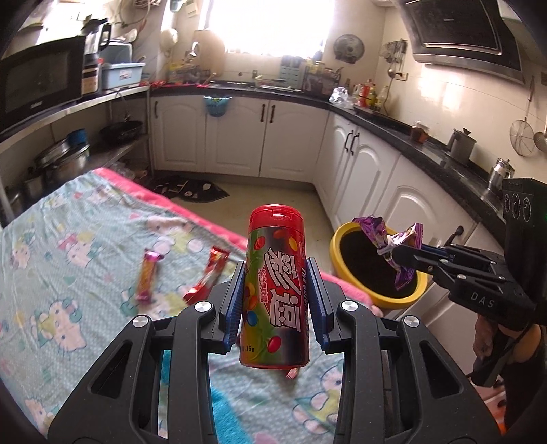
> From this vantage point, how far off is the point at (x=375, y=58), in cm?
The point at (x=375, y=58) sits about 139.8cm away.
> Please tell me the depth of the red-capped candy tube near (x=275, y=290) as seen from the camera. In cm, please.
9.5cm or so.
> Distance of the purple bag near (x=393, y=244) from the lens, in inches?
Looks like 6.5in.
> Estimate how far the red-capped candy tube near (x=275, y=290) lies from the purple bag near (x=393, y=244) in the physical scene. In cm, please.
Roughly 12.8cm.
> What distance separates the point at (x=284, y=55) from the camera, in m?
Approximately 1.446m.
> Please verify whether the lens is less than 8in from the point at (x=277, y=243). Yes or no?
Yes.
